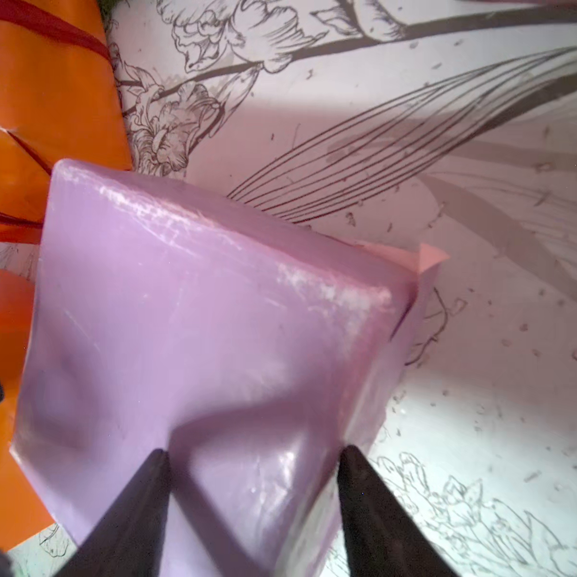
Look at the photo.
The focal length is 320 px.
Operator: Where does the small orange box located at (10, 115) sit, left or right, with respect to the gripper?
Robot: left
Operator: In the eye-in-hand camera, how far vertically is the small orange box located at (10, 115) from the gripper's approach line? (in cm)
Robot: up by 8.5 cm
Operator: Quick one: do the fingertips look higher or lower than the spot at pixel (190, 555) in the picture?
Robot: higher
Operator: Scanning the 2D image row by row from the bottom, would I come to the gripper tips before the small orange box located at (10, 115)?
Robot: yes
